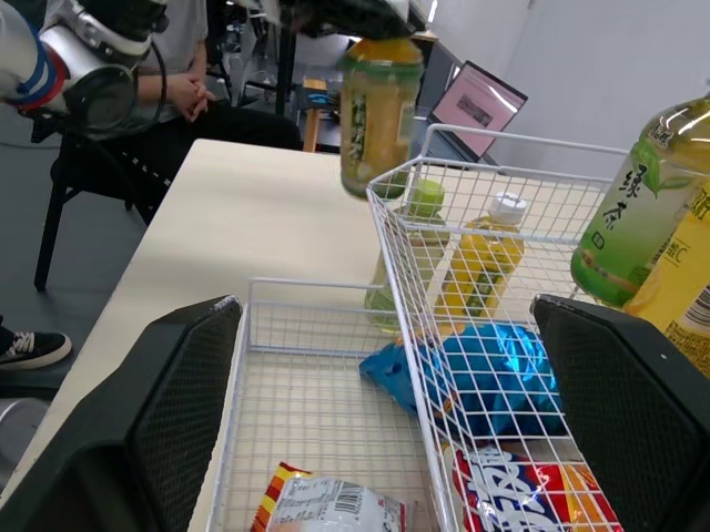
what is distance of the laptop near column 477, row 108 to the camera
126.3 cm
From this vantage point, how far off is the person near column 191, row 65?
110.7 cm
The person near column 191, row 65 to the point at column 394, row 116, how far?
100.2 cm
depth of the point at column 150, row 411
5.9 cm
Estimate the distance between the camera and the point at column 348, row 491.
25.9 cm
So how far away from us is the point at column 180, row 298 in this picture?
42.0 cm
